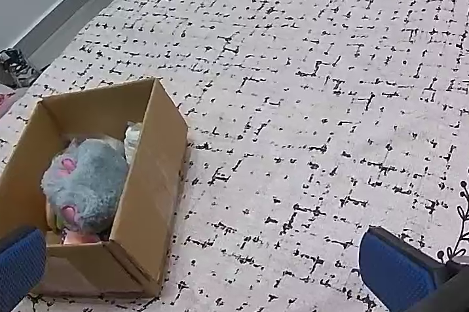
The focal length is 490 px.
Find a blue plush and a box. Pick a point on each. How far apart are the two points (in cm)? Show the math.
Blue plush: pixel (86, 182), depth ~ 41.7 cm
Box: pixel (148, 152), depth ~ 43.2 cm
Gap across the image ~ 5.9 cm
Depth gap = 43.2 - 41.7 = 1.5 cm
Straight-line distance = sqrt(gap across the image**2 + depth gap**2) = sqrt(5.9**2 + 1.5**2) = 6.1 cm
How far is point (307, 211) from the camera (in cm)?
42.3
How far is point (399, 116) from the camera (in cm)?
45.4
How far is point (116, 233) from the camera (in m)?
0.36
